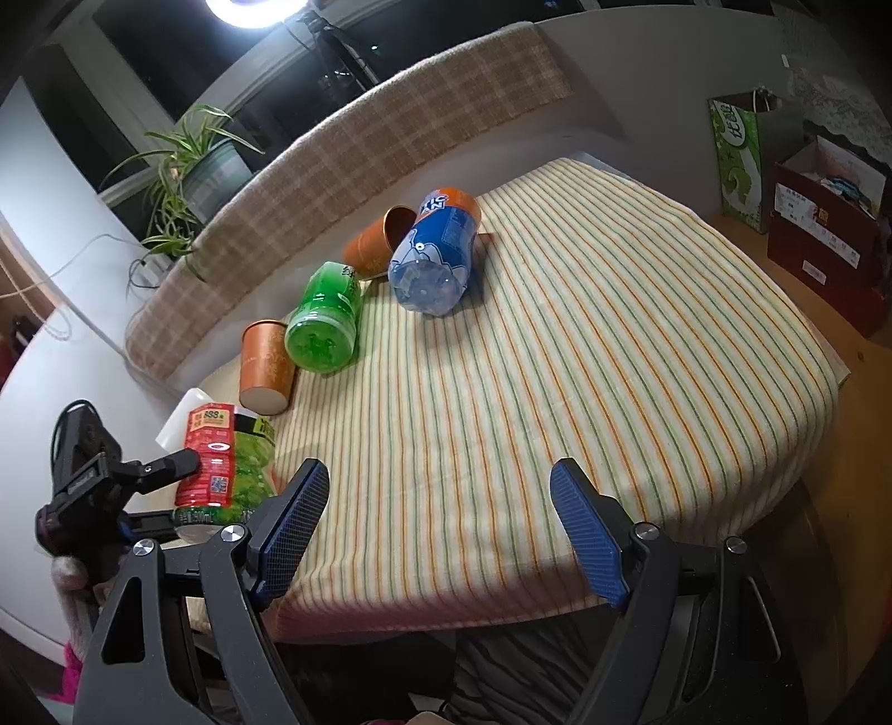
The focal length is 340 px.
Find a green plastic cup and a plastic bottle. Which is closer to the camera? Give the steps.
Green plastic cup: pixel (323, 320), depth ≈ 27.9 cm
Plastic bottle: pixel (437, 256), depth ≈ 24.2 cm
Compare the depths: 24.2 < 27.9
Answer: plastic bottle
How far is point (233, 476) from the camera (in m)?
0.189
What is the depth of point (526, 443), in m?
0.181
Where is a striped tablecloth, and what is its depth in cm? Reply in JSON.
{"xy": [557, 362], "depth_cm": 20.1}
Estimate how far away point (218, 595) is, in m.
0.048
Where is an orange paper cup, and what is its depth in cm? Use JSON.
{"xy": [267, 365], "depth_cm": 30.9}
